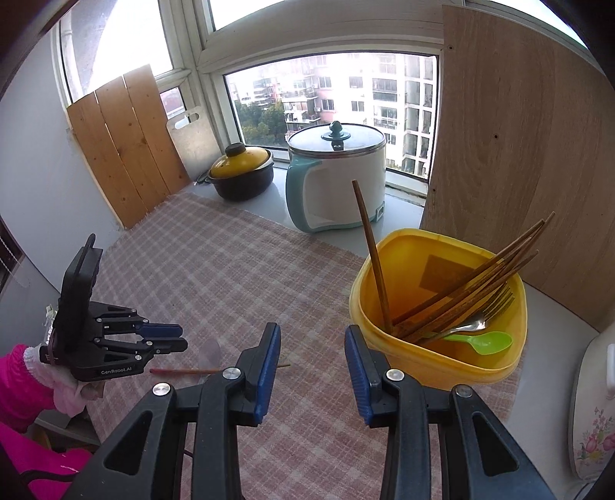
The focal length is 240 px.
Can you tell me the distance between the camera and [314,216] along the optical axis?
38.4 cm

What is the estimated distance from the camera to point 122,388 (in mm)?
258

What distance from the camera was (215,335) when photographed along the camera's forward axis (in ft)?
1.024

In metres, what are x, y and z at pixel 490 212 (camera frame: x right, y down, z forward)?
(0.287, -0.086, 0.286)

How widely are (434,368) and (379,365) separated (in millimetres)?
71

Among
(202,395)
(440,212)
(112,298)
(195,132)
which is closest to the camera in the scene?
(202,395)

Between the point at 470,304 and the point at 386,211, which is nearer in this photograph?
the point at 470,304

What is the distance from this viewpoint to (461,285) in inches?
7.74

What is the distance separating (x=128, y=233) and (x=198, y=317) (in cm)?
46.0

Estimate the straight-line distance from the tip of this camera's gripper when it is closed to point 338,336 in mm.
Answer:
173

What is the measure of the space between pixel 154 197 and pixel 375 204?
0.639m

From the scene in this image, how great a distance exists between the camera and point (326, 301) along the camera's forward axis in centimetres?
32.8

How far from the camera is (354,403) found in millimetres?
232

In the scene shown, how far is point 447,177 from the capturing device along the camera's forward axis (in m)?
0.308

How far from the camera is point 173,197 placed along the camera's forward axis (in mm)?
623

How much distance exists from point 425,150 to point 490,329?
408mm

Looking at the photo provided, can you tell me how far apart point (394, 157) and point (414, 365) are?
0.478 m

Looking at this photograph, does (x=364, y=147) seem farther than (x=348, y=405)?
Yes

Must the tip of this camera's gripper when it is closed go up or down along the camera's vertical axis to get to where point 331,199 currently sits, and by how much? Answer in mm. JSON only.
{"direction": "up", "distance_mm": 145}

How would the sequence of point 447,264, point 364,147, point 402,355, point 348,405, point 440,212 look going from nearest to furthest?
point 402,355 → point 447,264 → point 348,405 → point 364,147 → point 440,212

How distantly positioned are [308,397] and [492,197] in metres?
0.384

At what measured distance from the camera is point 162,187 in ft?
1.988

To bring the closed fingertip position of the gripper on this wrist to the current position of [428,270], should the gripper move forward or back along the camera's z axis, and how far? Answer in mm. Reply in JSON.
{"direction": "forward", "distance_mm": 90}

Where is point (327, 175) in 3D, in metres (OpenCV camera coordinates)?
(0.027, -0.137, 0.333)

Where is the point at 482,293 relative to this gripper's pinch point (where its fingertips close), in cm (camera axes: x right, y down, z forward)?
(15.4, -1.3, 3.9)

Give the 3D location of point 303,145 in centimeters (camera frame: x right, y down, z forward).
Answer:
(-1.0, -19.6, 34.6)

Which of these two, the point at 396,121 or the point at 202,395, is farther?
the point at 396,121
